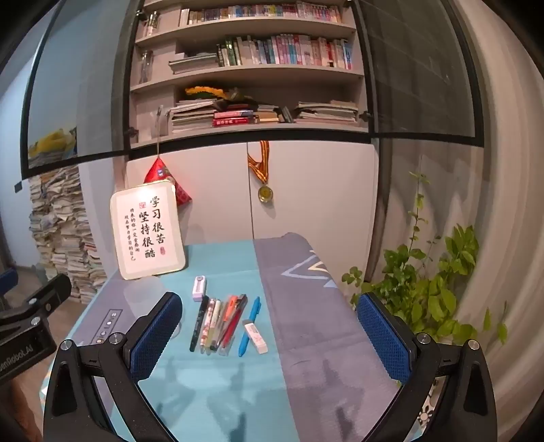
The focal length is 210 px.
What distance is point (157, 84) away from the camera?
614 millimetres

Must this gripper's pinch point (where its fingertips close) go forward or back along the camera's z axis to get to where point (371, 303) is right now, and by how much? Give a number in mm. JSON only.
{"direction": "back", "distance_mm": 37}

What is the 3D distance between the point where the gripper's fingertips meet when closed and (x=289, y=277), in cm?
34.3

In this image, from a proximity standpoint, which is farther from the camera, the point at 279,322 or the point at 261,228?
the point at 261,228

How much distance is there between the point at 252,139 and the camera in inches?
28.67

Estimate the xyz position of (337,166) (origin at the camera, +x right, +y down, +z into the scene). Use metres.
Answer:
(0.260, -0.258, 0.764)

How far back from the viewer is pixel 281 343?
29.3 cm

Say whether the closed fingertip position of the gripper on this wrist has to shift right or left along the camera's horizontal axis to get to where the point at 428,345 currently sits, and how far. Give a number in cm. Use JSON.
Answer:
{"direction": "right", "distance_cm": 6.0}

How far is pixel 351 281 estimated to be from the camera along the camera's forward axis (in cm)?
68.8

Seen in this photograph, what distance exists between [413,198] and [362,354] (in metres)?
0.692

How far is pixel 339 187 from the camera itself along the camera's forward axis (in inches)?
31.34

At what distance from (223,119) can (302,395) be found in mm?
820

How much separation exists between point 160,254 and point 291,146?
0.572 m

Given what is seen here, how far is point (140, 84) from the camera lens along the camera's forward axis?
58.5 centimetres

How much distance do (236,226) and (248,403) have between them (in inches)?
26.71

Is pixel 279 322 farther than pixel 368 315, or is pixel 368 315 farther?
pixel 279 322

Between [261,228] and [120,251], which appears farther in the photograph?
[261,228]

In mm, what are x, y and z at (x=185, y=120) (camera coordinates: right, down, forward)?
(-341, -446, 706)

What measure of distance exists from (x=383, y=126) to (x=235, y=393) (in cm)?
94.9

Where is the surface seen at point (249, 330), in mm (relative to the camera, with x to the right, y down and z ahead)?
(-33, 154, 301)

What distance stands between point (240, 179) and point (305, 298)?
52.0 cm

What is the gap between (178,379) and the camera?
22.0 cm

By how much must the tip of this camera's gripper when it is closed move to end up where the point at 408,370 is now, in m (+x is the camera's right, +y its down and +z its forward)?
(0.049, 0.013, -0.078)

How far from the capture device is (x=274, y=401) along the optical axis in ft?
0.656

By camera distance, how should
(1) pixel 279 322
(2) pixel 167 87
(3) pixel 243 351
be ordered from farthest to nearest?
1. (2) pixel 167 87
2. (1) pixel 279 322
3. (3) pixel 243 351

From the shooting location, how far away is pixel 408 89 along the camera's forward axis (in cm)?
49.3

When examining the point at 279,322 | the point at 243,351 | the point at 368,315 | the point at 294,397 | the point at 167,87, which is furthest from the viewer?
the point at 167,87
